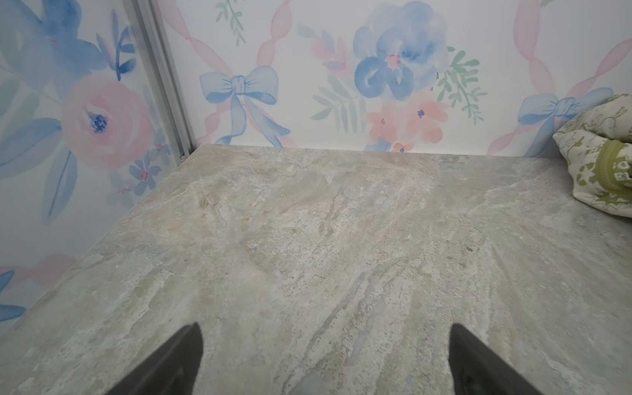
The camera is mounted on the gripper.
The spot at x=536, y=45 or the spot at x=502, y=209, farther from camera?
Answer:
I'd go with the spot at x=536, y=45.
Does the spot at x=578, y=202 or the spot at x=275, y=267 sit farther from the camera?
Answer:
the spot at x=578, y=202
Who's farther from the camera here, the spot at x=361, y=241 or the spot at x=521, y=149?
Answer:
I think the spot at x=521, y=149.
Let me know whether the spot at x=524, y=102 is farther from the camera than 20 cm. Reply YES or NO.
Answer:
YES
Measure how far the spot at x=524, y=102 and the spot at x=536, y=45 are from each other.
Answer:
About 8.2 cm.
